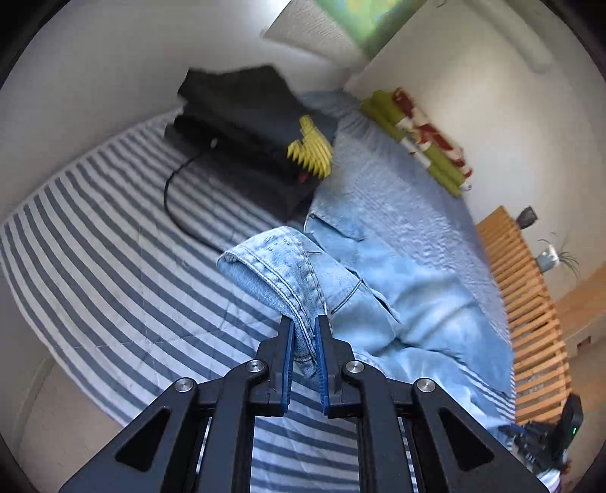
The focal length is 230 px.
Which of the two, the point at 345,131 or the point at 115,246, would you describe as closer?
the point at 115,246

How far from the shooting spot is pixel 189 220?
0.884 feet

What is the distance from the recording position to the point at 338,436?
0.684 ft

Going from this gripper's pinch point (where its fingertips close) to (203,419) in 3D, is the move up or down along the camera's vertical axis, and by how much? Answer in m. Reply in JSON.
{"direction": "down", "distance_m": 0.021}

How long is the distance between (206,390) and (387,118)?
151.8cm

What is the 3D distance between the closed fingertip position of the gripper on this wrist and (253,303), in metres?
0.142

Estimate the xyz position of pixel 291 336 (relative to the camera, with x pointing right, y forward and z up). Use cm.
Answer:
(-0.6, 10.0, -3.6)

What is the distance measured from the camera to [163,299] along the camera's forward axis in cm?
20.6

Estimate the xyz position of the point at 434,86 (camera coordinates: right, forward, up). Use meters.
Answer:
(0.923, 1.120, 1.193)

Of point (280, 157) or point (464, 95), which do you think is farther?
point (464, 95)

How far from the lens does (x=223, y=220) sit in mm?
297

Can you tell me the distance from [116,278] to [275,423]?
0.739ft

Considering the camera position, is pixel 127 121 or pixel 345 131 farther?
pixel 345 131

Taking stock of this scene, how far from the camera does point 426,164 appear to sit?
1.228 meters

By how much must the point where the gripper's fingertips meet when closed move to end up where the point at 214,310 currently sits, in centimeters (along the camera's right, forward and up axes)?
(-9.7, 9.9, -2.4)

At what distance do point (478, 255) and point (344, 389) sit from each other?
47.16 inches

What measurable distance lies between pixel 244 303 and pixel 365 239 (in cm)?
21.9

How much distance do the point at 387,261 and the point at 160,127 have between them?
471 millimetres

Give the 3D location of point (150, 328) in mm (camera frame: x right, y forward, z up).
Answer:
(-152, 183, -73)

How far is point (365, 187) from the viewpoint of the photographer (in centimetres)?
57.0

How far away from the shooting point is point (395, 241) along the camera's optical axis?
496 millimetres

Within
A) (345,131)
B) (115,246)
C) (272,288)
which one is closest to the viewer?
(272,288)

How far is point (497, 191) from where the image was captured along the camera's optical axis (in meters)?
1.220

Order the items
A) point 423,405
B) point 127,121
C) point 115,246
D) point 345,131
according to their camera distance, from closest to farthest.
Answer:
point 423,405 → point 115,246 → point 127,121 → point 345,131

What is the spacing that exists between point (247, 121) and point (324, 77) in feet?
3.368

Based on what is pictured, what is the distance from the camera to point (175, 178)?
0.288 meters

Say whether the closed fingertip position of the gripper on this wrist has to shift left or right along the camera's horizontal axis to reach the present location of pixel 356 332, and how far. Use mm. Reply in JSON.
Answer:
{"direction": "right", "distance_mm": 59}
